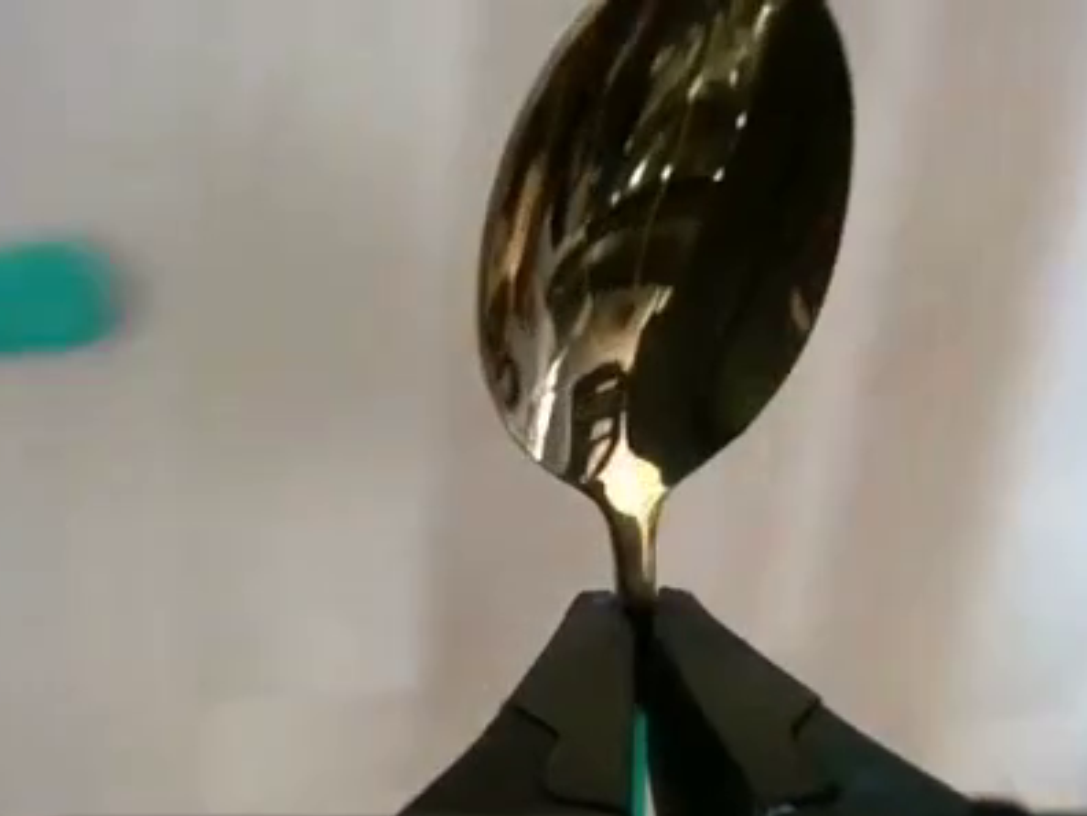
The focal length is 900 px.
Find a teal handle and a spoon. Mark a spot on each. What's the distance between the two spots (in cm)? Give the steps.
Teal handle: pixel (15, 300), depth ≈ 15.0 cm
Spoon: pixel (668, 204), depth ≈ 9.3 cm
Offset in the image plane ≈ 10.2 cm
Depth offset = 15.0 - 9.3 = 5.7 cm
Straight-line distance = sqrt(offset in the image plane^2 + depth offset^2) = sqrt(10.2^2 + 5.7^2) = 11.7 cm
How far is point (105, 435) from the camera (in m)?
0.161
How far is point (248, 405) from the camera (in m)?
0.167
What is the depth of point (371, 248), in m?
0.167
